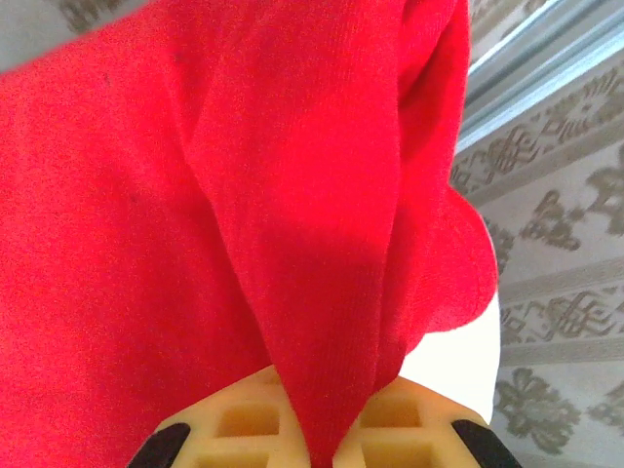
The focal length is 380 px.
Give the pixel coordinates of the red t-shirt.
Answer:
(195,195)

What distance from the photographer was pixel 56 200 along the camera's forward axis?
149 mm

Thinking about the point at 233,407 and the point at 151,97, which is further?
the point at 151,97

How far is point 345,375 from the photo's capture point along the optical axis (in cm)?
6.8

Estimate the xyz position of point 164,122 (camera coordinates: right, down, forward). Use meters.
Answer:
(-0.059, -0.044, 0.149)

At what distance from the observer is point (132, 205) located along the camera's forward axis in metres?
0.149

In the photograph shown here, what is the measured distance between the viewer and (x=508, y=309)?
32.7 cm

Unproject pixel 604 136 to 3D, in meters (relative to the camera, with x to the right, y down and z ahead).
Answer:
(0.198, -0.066, 0.257)

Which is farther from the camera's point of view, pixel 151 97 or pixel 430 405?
pixel 151 97

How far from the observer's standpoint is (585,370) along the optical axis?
0.277m

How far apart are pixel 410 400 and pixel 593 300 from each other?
0.270 meters

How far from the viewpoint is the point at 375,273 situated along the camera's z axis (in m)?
0.070

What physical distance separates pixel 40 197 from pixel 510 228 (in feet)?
1.063

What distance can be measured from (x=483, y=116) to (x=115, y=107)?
0.934 ft

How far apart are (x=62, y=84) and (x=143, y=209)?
6.4 cm

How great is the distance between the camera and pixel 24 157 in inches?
5.96

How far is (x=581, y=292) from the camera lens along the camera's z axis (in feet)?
0.903

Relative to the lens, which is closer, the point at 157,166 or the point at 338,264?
the point at 338,264
